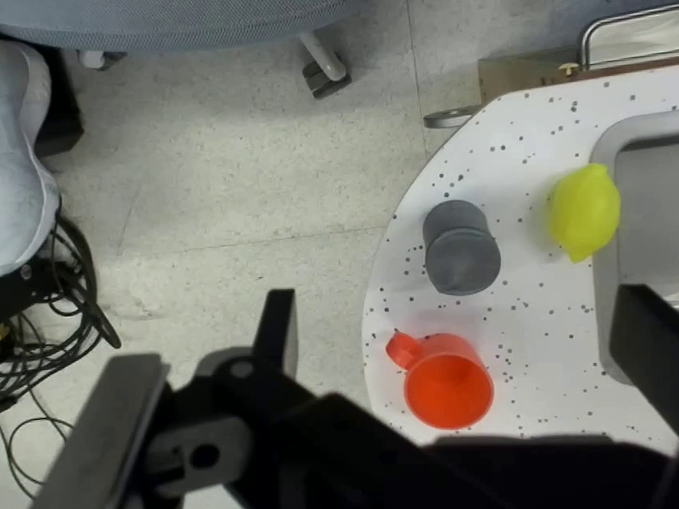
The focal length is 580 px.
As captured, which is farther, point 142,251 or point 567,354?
point 142,251

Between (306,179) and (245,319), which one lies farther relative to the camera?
(245,319)

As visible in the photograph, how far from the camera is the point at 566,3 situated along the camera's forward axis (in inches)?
32.44

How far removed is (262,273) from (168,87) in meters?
0.350

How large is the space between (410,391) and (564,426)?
0.128 metres

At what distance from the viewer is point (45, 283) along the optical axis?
102.7cm

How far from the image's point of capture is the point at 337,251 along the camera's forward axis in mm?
1010

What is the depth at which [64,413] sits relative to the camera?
121.8cm

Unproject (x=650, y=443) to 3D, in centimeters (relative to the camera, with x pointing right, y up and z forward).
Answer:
(22.8, -13.8, 42.4)

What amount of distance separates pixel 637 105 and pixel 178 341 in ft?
3.109

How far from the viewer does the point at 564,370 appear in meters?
0.409

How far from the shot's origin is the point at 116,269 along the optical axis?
109.1cm

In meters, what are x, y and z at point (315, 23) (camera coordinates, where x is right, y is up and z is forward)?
(-0.019, 0.182, 0.456)

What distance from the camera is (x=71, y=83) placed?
0.989m

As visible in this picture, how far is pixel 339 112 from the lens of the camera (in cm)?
93.0

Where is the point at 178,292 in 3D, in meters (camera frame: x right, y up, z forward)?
(-0.295, -0.070, 1.085)

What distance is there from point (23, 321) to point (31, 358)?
0.077 metres

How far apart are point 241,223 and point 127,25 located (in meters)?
0.585

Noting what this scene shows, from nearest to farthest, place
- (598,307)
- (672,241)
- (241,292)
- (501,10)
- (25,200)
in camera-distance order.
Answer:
(598,307), (672,241), (25,200), (501,10), (241,292)

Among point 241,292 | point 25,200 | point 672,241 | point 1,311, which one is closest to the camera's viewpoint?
point 672,241

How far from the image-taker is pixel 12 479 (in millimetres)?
1302

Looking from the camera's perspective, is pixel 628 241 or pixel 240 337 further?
pixel 240 337

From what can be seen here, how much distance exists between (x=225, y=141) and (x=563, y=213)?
2.395 feet
